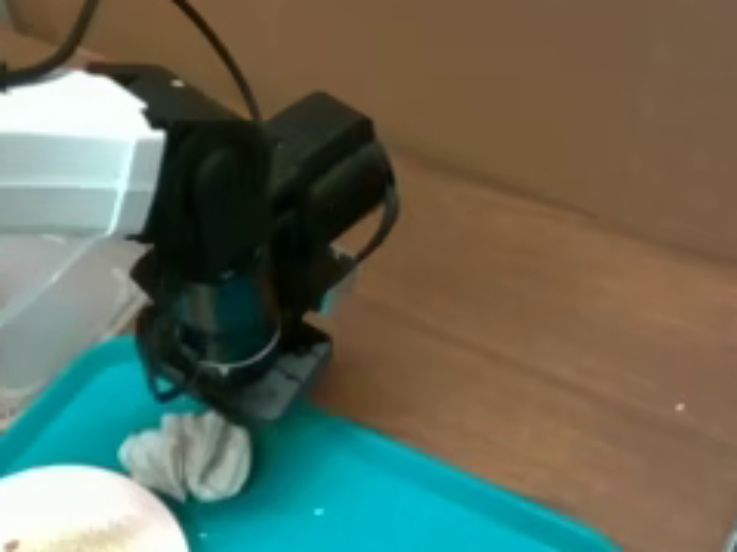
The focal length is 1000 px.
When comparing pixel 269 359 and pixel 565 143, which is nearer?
pixel 269 359

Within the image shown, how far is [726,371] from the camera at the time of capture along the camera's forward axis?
2.323ft

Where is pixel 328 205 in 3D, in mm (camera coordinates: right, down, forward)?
(-21, -34, 499)

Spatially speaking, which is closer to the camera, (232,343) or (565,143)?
(232,343)

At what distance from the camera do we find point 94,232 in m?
0.399

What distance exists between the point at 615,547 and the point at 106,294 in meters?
0.414

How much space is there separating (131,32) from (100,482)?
21.18 inches

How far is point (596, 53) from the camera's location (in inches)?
28.95

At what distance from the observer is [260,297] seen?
0.490 metres

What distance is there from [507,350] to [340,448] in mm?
146

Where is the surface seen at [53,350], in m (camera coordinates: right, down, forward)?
(-0.235, 0.055, 0.723)

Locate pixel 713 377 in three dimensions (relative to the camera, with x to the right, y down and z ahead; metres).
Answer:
(0.228, 0.070, 0.706)

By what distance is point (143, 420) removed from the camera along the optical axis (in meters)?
0.685

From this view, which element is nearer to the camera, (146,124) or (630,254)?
(146,124)

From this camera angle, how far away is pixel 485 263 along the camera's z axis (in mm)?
795

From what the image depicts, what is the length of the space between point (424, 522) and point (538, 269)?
0.804 ft

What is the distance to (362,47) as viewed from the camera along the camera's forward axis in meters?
0.846

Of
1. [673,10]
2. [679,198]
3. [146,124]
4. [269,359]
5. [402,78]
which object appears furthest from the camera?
[402,78]

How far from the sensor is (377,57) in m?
0.845

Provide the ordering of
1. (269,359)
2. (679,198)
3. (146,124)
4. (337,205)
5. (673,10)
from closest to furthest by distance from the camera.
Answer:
1. (146,124)
2. (337,205)
3. (269,359)
4. (673,10)
5. (679,198)

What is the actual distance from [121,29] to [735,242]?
606 millimetres

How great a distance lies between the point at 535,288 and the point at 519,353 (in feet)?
0.217

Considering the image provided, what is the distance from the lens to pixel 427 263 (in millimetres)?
797
